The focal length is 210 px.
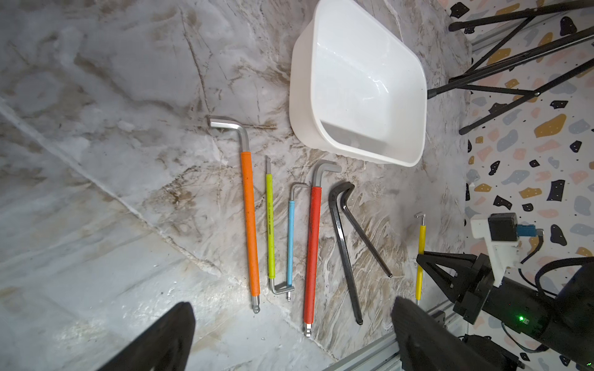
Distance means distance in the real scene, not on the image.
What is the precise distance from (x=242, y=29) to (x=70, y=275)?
271mm

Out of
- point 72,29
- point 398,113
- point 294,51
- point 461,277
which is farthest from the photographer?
point 398,113

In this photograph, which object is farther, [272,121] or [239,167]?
[272,121]

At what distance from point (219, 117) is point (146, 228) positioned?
0.123 m

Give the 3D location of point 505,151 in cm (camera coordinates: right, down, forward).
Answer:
(62.8, -11.7, 61.6)

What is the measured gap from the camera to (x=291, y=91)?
0.256 meters

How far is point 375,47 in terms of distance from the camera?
294mm

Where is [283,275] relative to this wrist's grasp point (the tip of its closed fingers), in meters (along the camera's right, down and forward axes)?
(-0.014, 0.051, 0.179)

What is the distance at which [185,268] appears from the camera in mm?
209

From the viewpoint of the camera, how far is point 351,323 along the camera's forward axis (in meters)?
0.352

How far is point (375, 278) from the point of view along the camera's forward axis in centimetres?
38.5

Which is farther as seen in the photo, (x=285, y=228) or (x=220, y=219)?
(x=285, y=228)

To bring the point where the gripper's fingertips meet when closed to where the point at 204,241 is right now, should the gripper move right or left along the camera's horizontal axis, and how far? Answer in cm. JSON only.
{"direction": "left", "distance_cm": 9.3}

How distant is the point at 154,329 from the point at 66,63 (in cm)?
20.4

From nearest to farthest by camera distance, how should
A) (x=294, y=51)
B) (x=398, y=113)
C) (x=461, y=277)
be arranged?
(x=294, y=51)
(x=461, y=277)
(x=398, y=113)

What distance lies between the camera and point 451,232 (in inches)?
22.86

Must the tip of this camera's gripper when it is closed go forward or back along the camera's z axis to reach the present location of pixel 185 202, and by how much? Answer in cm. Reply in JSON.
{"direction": "forward", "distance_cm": 11.2}

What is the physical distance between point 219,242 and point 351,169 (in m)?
0.227

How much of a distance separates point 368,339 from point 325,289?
0.510ft

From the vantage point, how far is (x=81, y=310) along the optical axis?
0.167 m

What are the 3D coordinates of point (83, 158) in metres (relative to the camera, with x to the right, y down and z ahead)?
(-0.168, -0.026, 0.166)

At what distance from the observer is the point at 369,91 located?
0.353 m

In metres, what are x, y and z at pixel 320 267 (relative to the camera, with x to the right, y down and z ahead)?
(0.041, 0.104, 0.310)

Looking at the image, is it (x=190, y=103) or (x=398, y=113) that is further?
(x=398, y=113)

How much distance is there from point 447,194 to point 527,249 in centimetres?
28.1

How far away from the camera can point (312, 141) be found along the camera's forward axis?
252 millimetres

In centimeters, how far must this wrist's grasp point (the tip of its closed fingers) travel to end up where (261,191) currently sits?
17.0
